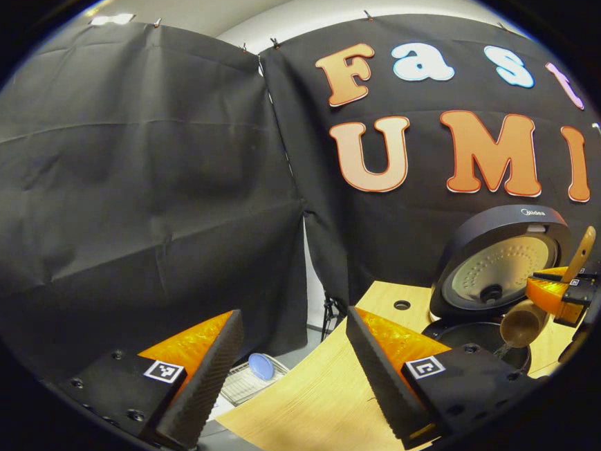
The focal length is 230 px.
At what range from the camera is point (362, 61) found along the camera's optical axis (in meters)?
0.647

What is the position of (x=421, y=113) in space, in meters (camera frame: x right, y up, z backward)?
(0.430, 0.437, -0.588)

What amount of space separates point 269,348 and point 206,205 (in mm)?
1006

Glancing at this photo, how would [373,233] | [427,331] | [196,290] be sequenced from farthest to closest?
[373,233], [196,290], [427,331]

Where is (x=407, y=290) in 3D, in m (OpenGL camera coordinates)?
(0.390, -0.272, -0.706)

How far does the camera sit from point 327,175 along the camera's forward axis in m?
0.982

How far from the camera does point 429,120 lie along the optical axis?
1.895ft

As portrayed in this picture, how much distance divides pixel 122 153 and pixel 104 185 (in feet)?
0.354

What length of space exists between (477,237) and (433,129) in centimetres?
59.7

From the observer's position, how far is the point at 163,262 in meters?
0.481

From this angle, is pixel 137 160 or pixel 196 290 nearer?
pixel 137 160

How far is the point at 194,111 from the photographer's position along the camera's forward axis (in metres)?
0.580

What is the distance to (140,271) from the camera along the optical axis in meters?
0.421

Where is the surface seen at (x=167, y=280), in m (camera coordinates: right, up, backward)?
(-0.347, -0.168, -0.484)

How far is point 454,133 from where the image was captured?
1.742 feet

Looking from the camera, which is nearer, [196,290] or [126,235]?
[126,235]

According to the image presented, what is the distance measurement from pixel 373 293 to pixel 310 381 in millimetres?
453

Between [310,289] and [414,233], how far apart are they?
0.725 metres

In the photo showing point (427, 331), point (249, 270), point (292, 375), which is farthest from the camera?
point (249, 270)

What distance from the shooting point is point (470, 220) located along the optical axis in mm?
221

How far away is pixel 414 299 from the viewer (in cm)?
64.9

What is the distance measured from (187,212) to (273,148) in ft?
1.830

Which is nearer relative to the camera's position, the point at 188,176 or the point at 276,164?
the point at 188,176
